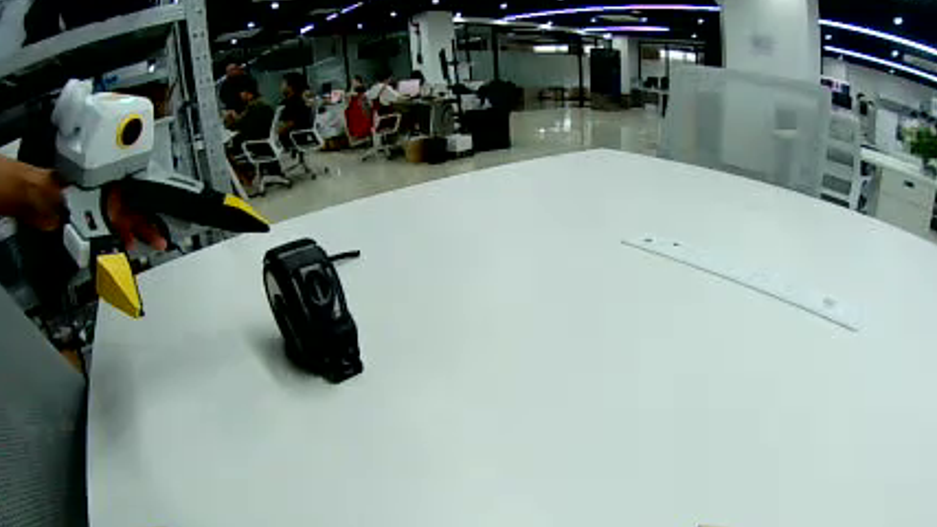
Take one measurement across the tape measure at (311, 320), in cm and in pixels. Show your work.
Physical span ≈ 9.7 cm
Edge pixels: (306, 240), (315, 371)
Span in the image = √((315 − 306)² + (371 − 240)²) = 131 px
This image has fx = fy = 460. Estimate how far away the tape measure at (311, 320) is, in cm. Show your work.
Distance from the camera = focal length × physical span ÷ span in the image = 460 × 9.7 ÷ 131 = 34.1 cm
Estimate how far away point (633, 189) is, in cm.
73.0
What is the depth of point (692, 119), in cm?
98.7
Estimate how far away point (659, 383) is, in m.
0.29
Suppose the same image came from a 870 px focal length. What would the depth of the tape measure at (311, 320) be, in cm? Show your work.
Distance from the camera = focal length × physical span ÷ span in the image = 870 × 9.7 ÷ 131 = 64.4 cm
